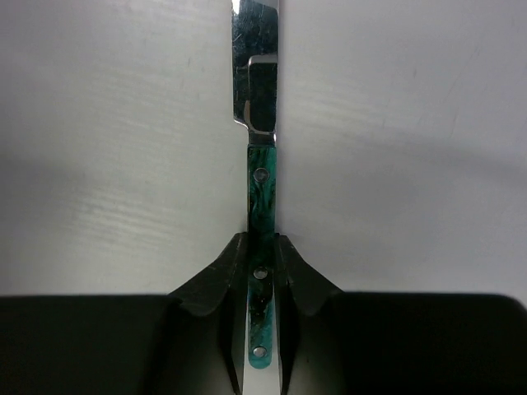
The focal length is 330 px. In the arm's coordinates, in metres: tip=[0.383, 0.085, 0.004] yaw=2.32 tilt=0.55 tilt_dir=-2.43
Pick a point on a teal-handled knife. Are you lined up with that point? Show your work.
Teal-handled knife: at (255, 18)
Going straight down, the gripper lands at: (260, 241)
Error right in the picture ≈ -0.001 m
Error up in the picture ≈ 0.091 m
Picture right, in the arm's axes = (cos(yaw), sin(yaw)) = (cos(2.32), sin(2.32)) = (-0.681, 0.732)
Picture up, in the arm's axes = (-sin(yaw), cos(yaw)) = (-0.732, -0.681)
Move = error right × picture right + error up × picture up = -0.001 × (-0.681, 0.732) + 0.091 × (-0.732, -0.681) = (-0.066, -0.063) m
Goal = tip + move = (0.383, 0.085) + (-0.066, -0.063) = (0.317, 0.022) m
Length of the move = √((-0.066)² + (-0.063)²) = 0.091 m
Lined up (within 0.02 m)? 0.091 ≥ 0.02, so no
